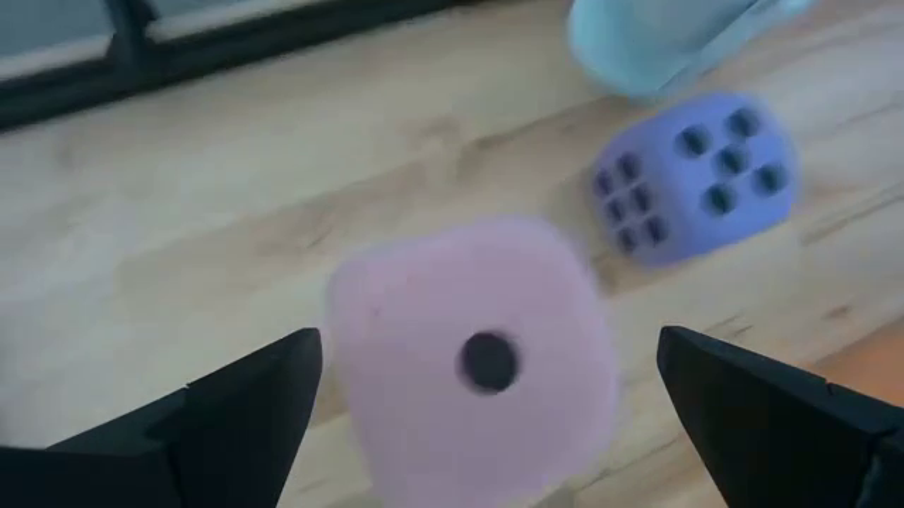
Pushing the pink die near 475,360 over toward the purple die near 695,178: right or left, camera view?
right
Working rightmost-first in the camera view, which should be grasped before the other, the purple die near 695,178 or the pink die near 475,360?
the purple die
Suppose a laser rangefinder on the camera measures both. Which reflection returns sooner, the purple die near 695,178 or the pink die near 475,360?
the pink die
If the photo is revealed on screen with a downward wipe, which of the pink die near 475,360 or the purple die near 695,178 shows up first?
the purple die
